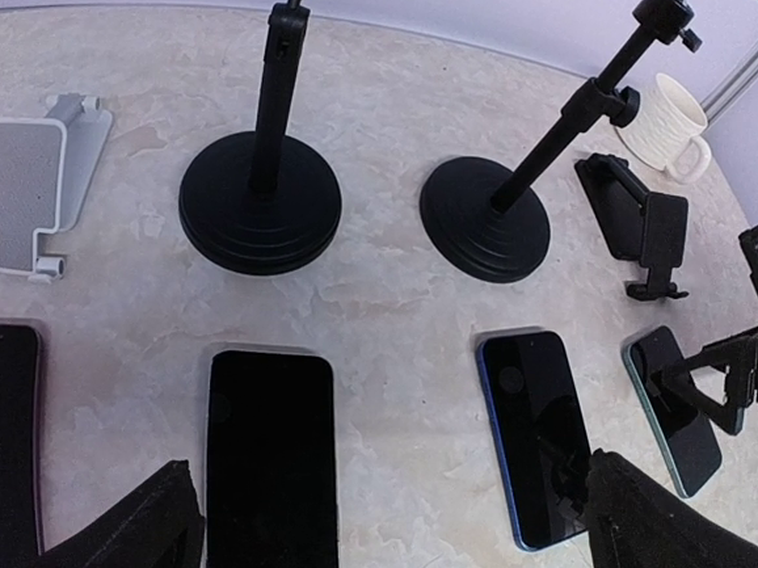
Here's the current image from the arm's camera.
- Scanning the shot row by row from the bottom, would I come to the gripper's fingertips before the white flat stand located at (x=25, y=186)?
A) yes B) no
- A) yes
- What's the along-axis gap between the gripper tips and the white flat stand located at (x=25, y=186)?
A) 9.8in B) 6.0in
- B) 6.0in
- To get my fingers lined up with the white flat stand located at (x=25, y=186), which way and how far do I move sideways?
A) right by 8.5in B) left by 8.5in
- B) left by 8.5in
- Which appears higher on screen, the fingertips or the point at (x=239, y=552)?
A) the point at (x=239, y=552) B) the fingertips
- B) the fingertips
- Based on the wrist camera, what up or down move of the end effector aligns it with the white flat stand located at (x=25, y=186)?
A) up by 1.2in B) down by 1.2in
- A) up by 1.2in
